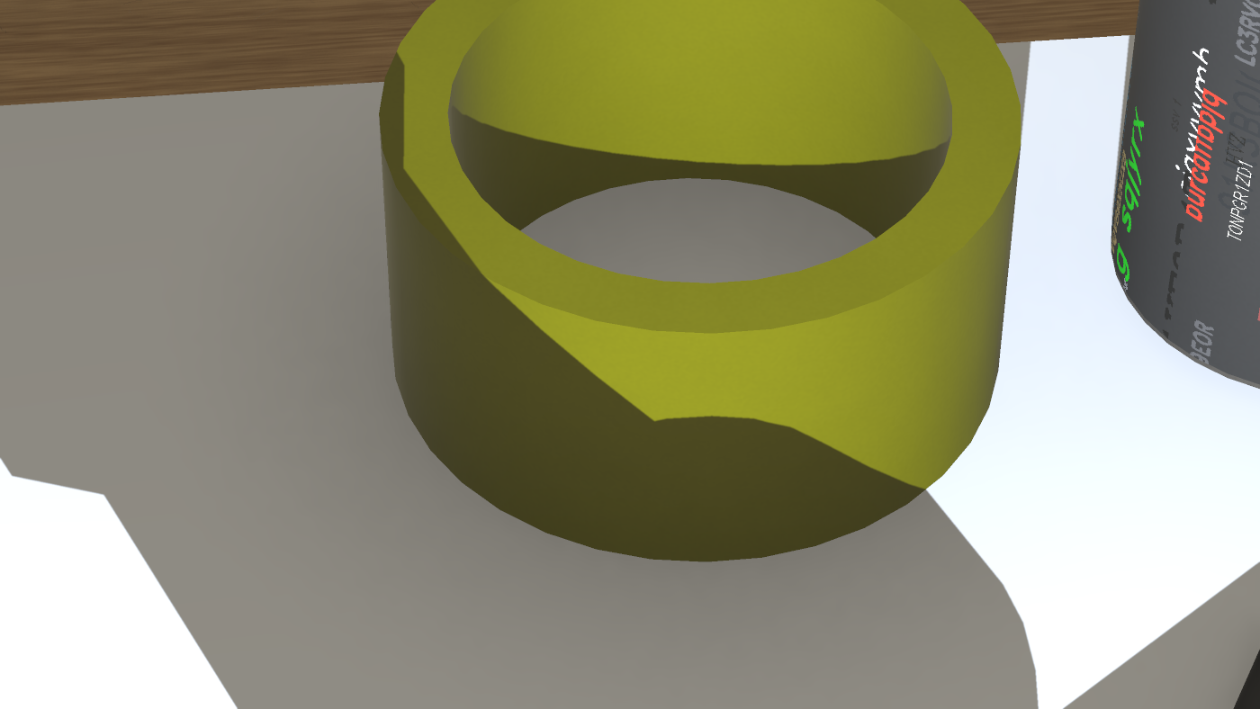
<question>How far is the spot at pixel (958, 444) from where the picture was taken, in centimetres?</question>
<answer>About 59 cm from the camera.</answer>
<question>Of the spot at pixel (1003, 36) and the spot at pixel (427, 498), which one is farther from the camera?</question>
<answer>The spot at pixel (1003, 36) is further.</answer>
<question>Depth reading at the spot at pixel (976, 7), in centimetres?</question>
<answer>Looks like 171 cm.</answer>
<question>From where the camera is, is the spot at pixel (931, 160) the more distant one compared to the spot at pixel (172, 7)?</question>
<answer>no</answer>
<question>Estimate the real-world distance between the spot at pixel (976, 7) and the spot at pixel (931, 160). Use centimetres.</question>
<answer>It comes to 113 cm.</answer>
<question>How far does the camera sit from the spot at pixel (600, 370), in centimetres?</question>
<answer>About 55 cm from the camera.</answer>
